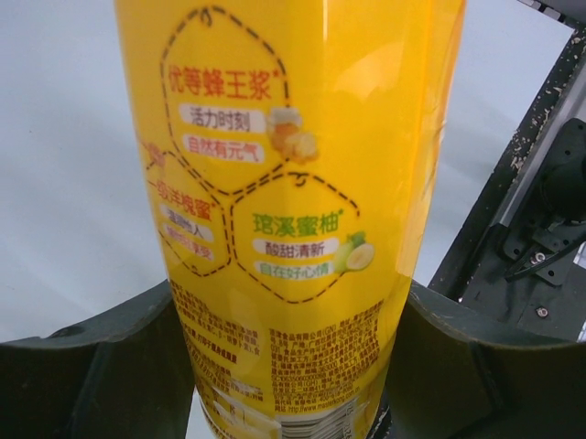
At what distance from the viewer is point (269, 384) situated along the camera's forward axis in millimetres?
84

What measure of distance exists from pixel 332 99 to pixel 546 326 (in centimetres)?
41.3

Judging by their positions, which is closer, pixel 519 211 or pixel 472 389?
pixel 472 389

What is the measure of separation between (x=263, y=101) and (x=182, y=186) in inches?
0.91

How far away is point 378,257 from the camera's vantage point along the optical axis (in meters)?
0.074

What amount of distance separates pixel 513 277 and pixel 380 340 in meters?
0.347

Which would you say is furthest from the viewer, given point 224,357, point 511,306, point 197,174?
point 511,306

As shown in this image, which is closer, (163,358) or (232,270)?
(232,270)

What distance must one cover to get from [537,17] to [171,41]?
1.930ft

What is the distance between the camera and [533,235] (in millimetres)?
378

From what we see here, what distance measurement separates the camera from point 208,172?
0.201ft

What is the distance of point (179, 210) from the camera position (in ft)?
0.228

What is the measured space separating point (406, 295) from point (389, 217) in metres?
0.032

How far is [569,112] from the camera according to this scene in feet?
1.438

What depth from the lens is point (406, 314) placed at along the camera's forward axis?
3.82 inches

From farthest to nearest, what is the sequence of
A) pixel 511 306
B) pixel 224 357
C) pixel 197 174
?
pixel 511 306, pixel 224 357, pixel 197 174

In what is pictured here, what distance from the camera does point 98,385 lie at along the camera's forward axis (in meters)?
0.063

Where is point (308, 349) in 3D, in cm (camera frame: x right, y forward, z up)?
(0.3, 7.8, -2.8)

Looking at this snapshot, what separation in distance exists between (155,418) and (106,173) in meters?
0.375

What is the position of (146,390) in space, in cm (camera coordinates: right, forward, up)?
(-3.5, 8.3, -3.9)

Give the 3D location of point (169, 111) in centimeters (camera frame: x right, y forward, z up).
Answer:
(-2.1, 5.9, 1.9)

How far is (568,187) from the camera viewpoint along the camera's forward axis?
36.0cm

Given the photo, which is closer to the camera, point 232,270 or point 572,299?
point 232,270
